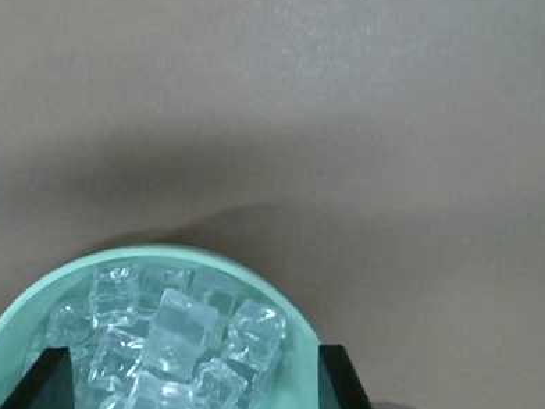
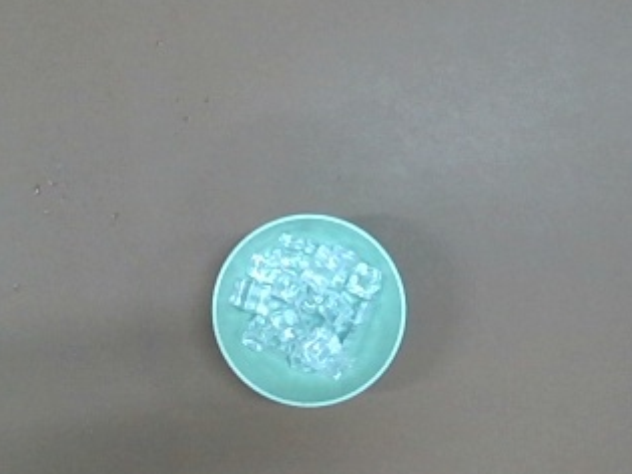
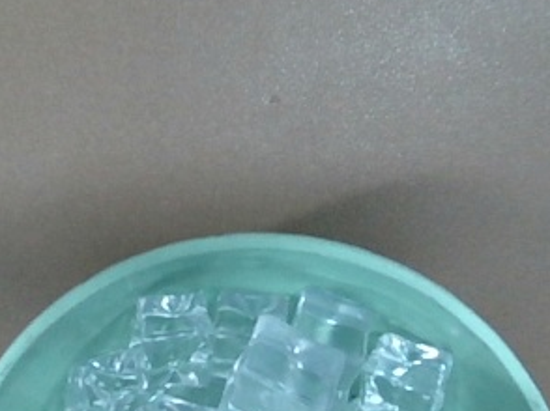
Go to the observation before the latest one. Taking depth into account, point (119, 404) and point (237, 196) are 18.5 centimeters apart.
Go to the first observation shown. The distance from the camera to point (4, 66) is 21.9 centimeters.
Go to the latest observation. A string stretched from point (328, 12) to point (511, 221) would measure 7.5 centimeters.
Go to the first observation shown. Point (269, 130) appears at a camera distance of 22.9 centimeters.
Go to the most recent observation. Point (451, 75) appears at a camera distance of 19.5 centimeters.
